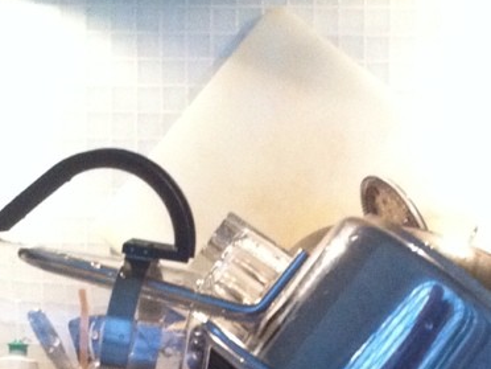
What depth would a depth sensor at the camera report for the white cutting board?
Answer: 4.7 feet.
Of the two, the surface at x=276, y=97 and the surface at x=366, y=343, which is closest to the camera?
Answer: The surface at x=366, y=343.
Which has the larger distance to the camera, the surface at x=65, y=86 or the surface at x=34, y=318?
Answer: The surface at x=65, y=86.
